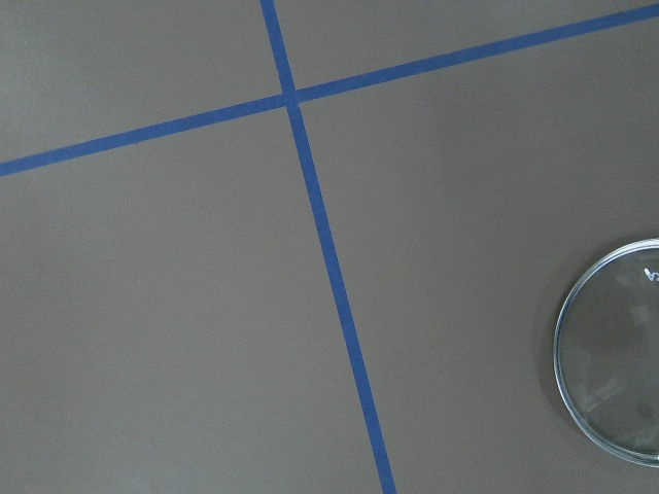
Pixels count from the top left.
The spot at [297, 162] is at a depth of 37.1 cm.
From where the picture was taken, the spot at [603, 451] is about 37.3 cm away.
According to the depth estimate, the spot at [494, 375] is 37.2 cm from the camera.
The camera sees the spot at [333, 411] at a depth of 37.0 cm.
